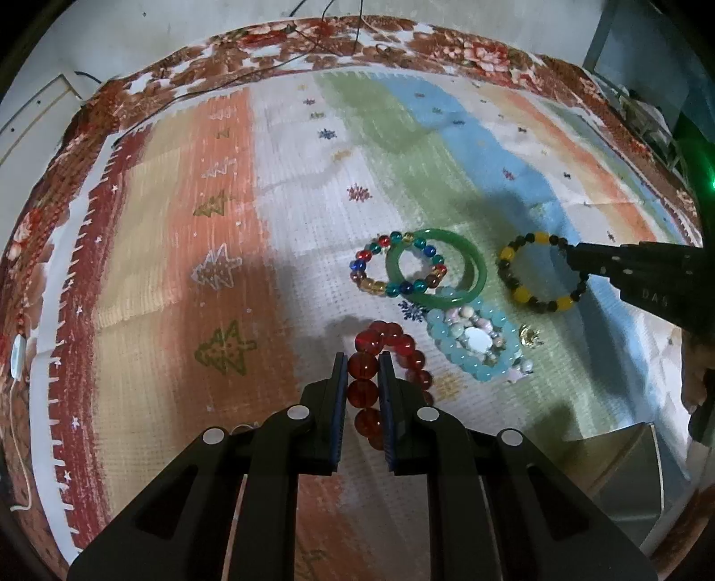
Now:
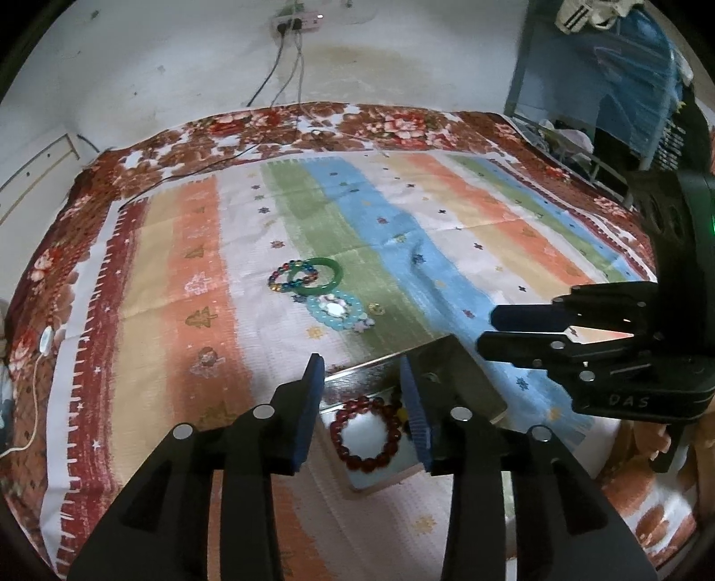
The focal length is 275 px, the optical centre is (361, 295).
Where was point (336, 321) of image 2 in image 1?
[481, 363]
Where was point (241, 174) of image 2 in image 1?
[286, 86]
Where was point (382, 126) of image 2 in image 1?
[461, 52]
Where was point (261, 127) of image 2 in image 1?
[309, 37]
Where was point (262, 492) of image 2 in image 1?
on the gripper
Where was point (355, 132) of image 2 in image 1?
[430, 53]
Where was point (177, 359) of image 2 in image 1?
[189, 428]
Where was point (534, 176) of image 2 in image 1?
[621, 146]
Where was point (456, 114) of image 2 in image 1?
[538, 56]
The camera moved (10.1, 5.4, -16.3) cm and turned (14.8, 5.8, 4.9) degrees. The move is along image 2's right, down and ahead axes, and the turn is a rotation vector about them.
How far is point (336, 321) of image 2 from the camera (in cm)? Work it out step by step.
In image 1: (481, 363)
Lens distortion: too large to triangulate
Estimated depth ≈ 32.7 cm
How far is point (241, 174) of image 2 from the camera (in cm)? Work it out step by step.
In image 1: (286, 86)
Lens distortion: too large to triangulate
Estimated depth ≈ 58.0 cm
